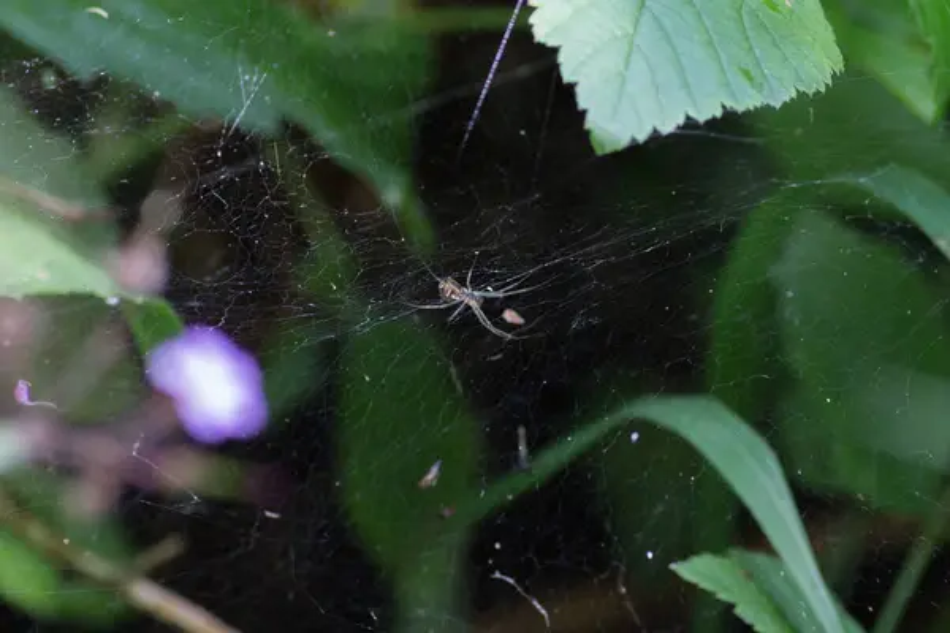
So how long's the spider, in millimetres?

17 millimeters

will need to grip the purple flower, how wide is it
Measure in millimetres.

18 millimeters

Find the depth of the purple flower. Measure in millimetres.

156 millimeters

